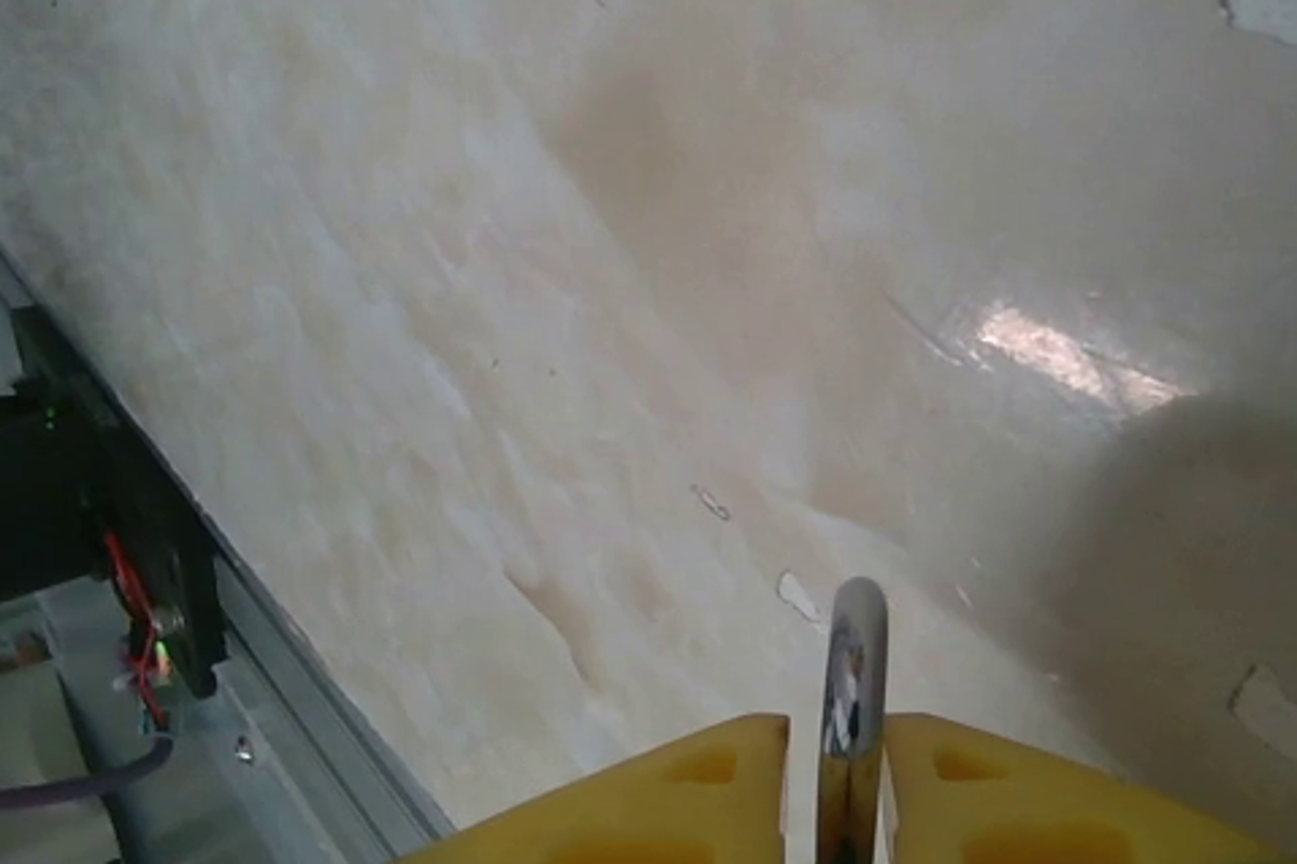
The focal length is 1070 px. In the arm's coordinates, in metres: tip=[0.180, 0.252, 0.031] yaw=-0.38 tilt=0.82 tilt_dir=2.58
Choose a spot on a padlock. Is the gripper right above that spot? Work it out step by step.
Padlock: pixel (856, 700)
Spot straight below the gripper: (963, 665)
Offset right in the picture ≈ 0.008 m, ignoring height (the point only appears left of the landing spot because of the viewpoint)
Offset up in the picture ≈ 0.012 m, ignoring height (the point only appears below the landing spot because of the viewpoint)
Picture right, in the arm's axes = (cos(yaw), sin(yaw)) = (cos(-0.38), sin(-0.38)) = (0.929, -0.371)
Picture up, in the arm's axes = (-sin(yaw), cos(yaw)) = (0.371, 0.929)
Move = offset right * picture right + offset up * picture up = 0.008 * (0.929, -0.371) + 0.012 * (0.371, 0.929) = (0.012, 0.008) m
New position = tip + move = (0.180, 0.252) + (0.012, 0.008) = (0.192, 0.260) m
Length of the move = sqrt(0.012^2 + 0.008^2) = 0.014 m
Lined up (within 0.02 m)? 0.014 < 0.02, so yes
